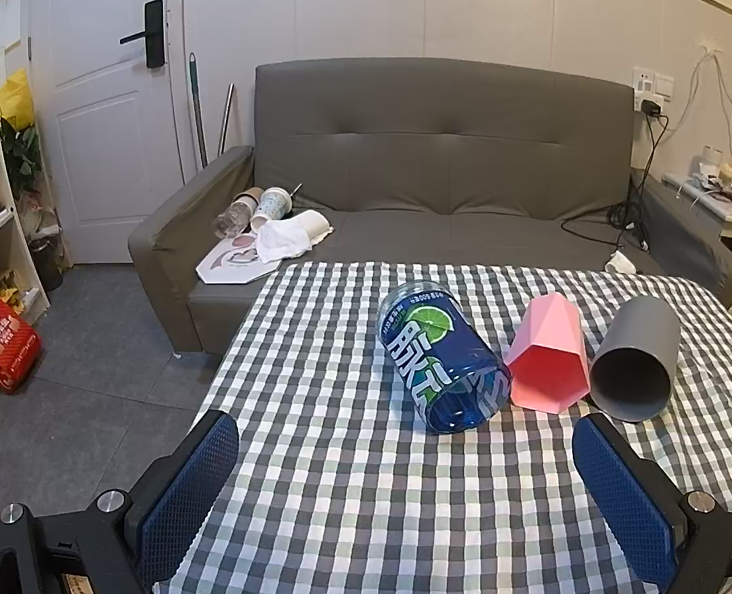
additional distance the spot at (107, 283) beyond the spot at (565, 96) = 53 cm
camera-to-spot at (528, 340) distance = 28 cm
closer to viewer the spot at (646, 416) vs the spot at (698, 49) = the spot at (646, 416)
